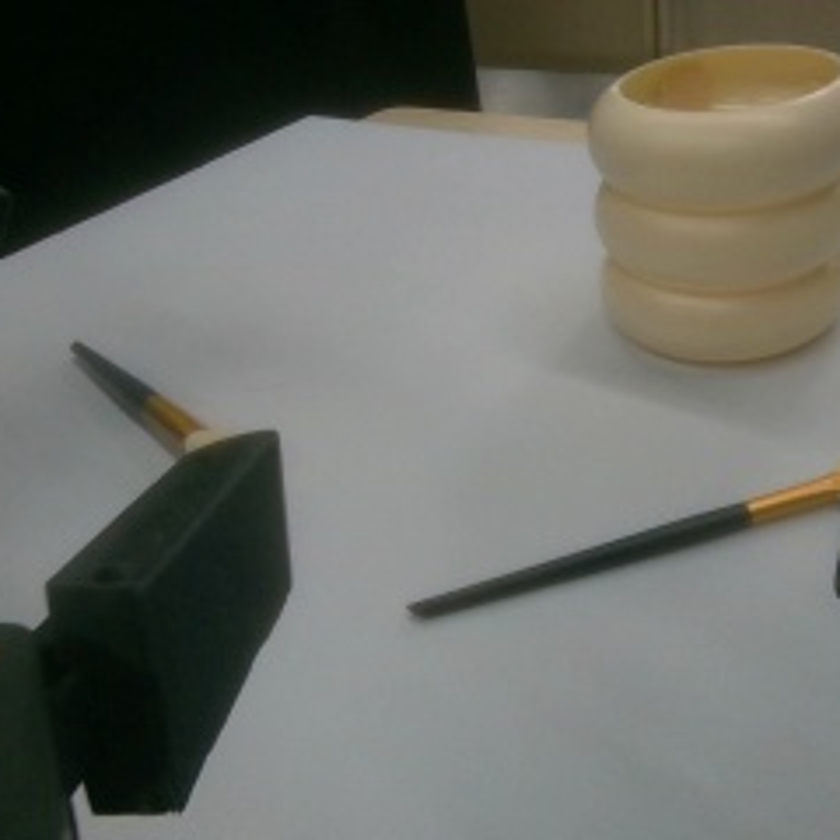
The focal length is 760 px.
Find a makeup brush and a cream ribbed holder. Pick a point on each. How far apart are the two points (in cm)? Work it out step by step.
Makeup brush: at (785, 502), depth ≈ 23.7 cm
Cream ribbed holder: at (733, 127), depth ≈ 24.7 cm
Offset across the image ≈ 12.2 cm
Depth offset = 24.7 - 23.7 = 1.0 cm
Distance = √(offset across the image² + depth offset²) = √(12.2² + 1.0²) = 12.2 cm
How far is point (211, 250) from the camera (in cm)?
48.2
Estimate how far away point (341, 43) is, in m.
1.32
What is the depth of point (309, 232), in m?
0.48
